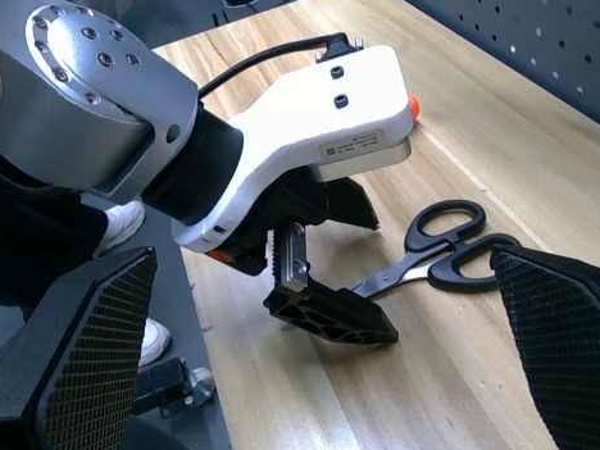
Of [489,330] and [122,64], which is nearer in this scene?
[122,64]

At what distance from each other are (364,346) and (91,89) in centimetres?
17.8

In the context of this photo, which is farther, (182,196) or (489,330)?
(489,330)

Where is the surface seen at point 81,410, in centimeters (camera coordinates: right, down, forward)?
(-2.9, 2.5, 6.7)

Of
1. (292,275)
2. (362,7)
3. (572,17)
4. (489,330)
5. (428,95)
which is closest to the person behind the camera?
(292,275)

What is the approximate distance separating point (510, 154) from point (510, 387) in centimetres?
16.7

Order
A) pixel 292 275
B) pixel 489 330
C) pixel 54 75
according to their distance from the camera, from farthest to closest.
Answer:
pixel 489 330, pixel 292 275, pixel 54 75

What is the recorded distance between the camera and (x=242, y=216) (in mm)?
209

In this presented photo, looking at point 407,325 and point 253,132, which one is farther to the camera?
point 407,325

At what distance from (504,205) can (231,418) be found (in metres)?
0.202

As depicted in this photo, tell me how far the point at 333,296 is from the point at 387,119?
0.087m

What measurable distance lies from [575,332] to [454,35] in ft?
1.429

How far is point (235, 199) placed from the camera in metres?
0.204

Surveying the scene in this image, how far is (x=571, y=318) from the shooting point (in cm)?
8.0

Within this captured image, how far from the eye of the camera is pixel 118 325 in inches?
3.15

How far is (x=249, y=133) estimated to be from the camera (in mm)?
213

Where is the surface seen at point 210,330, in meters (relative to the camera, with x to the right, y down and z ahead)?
(-0.051, 0.060, 0.286)

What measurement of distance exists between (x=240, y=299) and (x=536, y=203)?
187 mm

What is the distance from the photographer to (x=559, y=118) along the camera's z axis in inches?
14.10

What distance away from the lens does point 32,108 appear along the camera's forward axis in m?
0.162

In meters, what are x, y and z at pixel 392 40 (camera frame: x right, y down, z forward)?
(0.087, -0.173, 0.475)

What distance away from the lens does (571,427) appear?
0.268ft

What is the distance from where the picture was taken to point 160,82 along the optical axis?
18.9 centimetres
